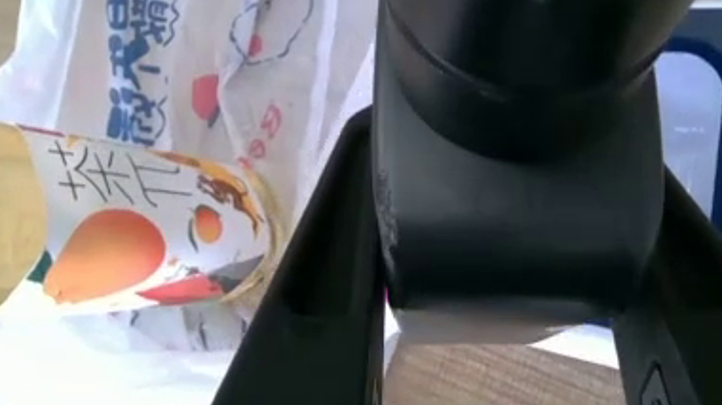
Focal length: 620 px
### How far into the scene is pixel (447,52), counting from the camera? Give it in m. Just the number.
0.058

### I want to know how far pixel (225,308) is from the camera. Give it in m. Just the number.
0.321

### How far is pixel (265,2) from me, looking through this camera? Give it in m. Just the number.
0.343

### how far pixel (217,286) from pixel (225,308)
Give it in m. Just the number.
0.026

